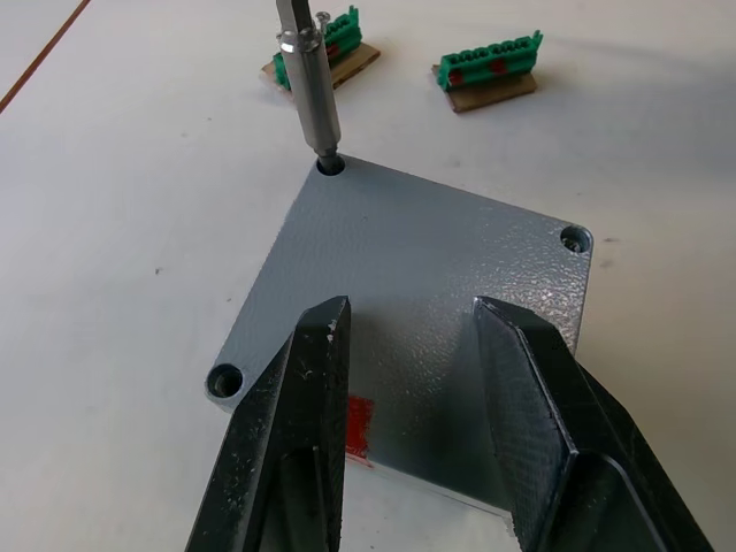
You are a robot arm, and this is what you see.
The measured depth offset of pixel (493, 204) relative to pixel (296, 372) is 4.8 cm.
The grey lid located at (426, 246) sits 11.2 cm from the camera.
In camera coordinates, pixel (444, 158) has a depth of 19.7 cm.
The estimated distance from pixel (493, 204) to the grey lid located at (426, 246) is 2.2 cm.
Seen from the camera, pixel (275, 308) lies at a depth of 10.5 cm.
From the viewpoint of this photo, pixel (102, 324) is 15.9 cm away.
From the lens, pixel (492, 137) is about 20.2 cm away.
